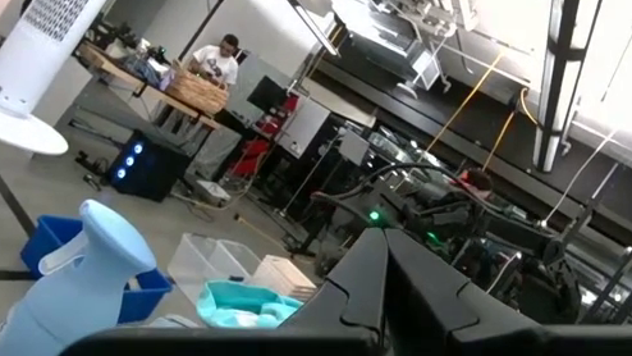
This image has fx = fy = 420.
[request] Determine whether pixel (42, 191) is positioned farther from the camera than pixel (589, 18). Reply YES or NO.
[reply] YES
[request] Pixel (156, 168) or pixel (559, 67), which one's closer?
[reply] pixel (559, 67)
[request] Of pixel (117, 192) and pixel (575, 63), which has the smaller depth?
[reply] pixel (575, 63)
[request] How far from pixel (156, 168) is pixel (42, 191), in metres? No need to be exact.
[reply] 1.0 meters
